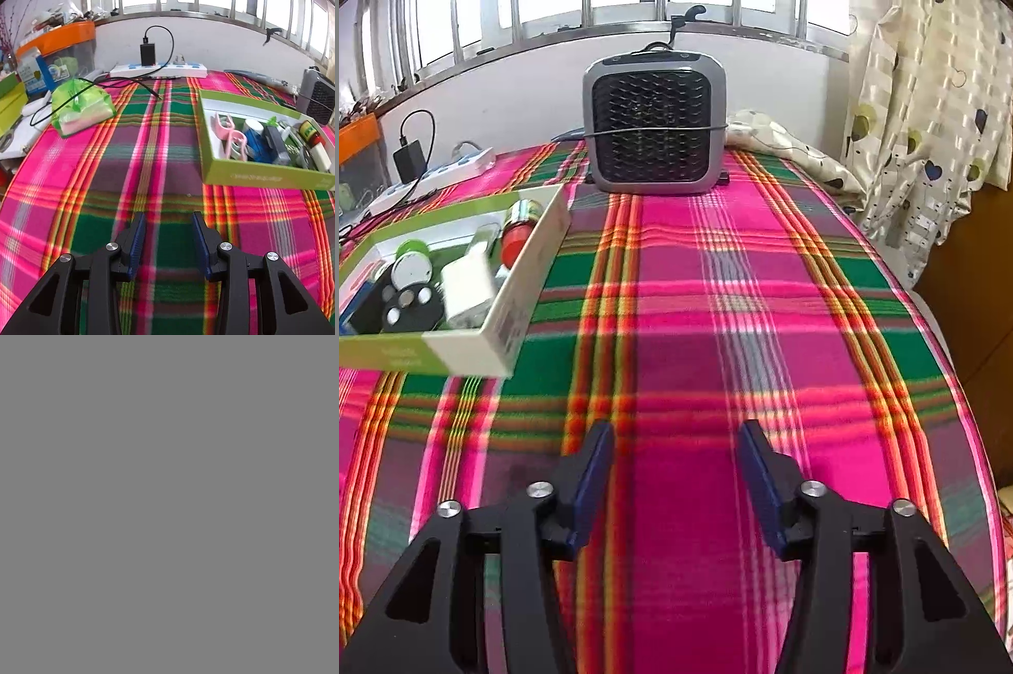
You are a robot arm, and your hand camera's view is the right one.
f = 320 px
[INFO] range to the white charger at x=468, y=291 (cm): 15
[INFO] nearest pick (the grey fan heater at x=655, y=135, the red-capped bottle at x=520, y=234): red-capped bottle
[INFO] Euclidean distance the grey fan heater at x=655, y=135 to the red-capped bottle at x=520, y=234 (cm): 13
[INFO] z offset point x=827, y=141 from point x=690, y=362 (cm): 41
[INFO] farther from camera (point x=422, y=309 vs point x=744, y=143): point x=744, y=143
